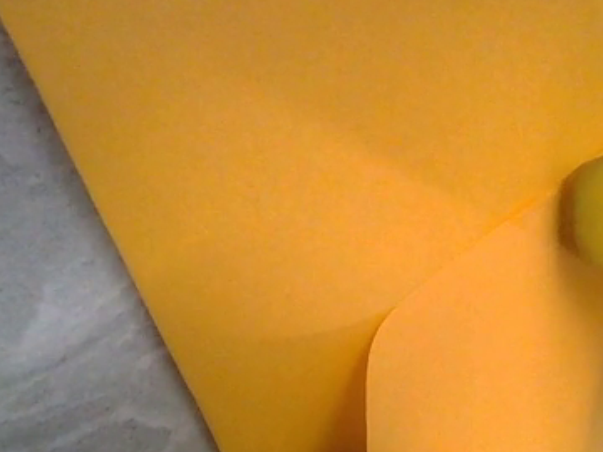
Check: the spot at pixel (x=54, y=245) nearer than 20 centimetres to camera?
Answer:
yep
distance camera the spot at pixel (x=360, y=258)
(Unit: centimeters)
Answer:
8.9
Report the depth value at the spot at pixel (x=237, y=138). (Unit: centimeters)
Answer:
8.0
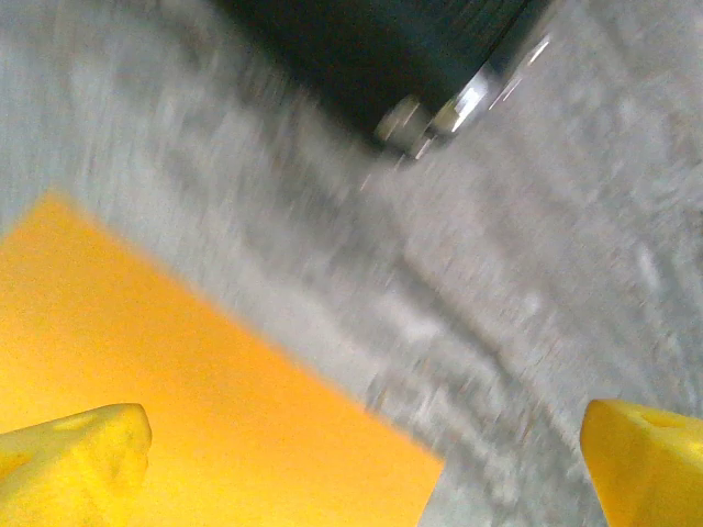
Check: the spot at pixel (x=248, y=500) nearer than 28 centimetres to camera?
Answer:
yep
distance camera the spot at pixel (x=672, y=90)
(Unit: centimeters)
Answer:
33.2
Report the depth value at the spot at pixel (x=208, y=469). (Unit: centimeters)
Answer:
15.8
